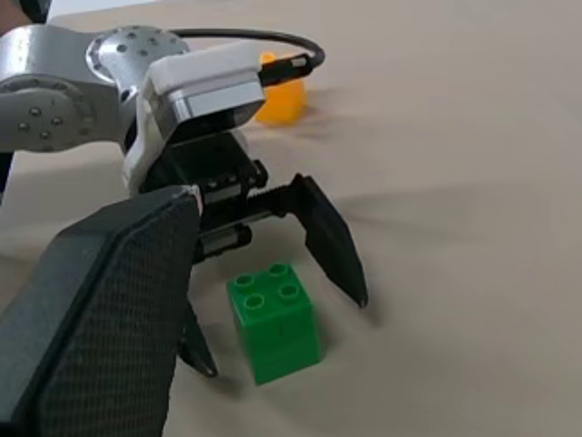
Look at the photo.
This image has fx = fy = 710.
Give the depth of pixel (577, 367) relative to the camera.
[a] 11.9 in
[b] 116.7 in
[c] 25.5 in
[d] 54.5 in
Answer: [a] 11.9 in
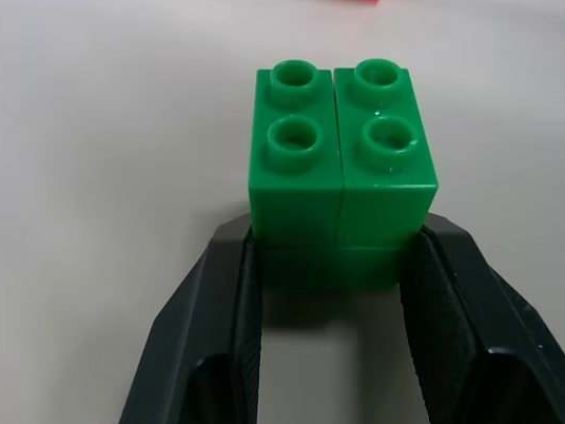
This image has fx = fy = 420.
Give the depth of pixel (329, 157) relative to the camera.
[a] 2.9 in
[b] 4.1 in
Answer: [a] 2.9 in
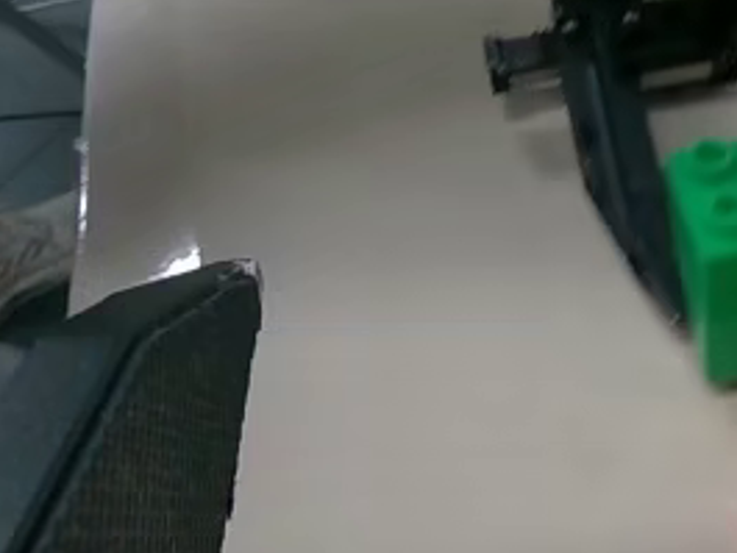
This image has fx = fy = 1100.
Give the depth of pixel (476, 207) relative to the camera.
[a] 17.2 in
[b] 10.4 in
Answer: [b] 10.4 in
